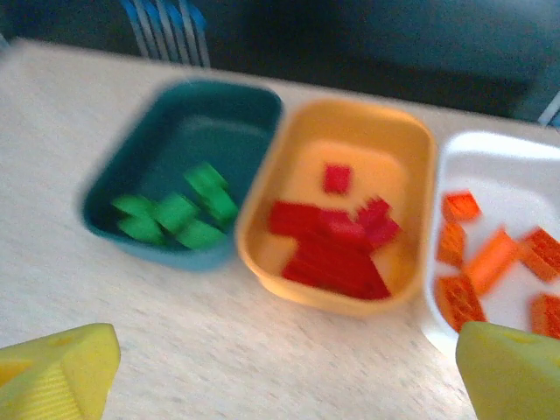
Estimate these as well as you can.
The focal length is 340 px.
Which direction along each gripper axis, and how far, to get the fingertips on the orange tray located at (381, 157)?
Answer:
Shift 12.3 cm right, 5.6 cm down and 35.0 cm forward.
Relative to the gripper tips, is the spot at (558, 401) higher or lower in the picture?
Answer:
In the picture, the spot at (558, 401) appears lower than the gripper tips.
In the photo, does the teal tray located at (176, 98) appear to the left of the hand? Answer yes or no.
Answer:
yes
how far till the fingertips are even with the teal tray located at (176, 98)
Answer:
38.9 cm or so.
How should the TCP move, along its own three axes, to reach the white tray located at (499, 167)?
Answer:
Measured from the fingertips in the end effector's frame, the white tray located at (499, 167) lies 23.9 cm right, 4.9 cm down and 29.3 cm forward.
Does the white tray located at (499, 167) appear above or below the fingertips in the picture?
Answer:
In the picture, the white tray located at (499, 167) is above the fingertips.
